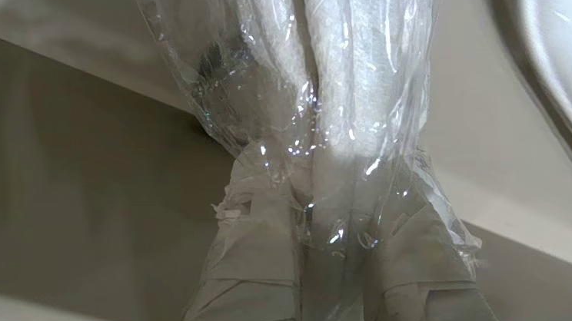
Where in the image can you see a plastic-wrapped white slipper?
(324, 15)

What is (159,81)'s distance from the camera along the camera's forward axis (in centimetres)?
26.5

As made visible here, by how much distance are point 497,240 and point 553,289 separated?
48mm

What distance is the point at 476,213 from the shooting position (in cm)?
33.8

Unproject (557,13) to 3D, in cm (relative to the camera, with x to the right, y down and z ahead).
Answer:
(12.4, -6.7, 22.8)

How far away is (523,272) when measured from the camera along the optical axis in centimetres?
33.6

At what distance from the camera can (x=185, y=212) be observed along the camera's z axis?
0.734ft

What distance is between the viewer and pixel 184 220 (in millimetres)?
220

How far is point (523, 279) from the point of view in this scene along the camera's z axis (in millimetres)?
330

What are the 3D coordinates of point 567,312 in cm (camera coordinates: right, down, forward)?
(18.6, 10.1, 32.5)

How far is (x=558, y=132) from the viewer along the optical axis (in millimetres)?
297

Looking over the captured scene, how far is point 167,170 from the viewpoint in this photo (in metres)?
0.239
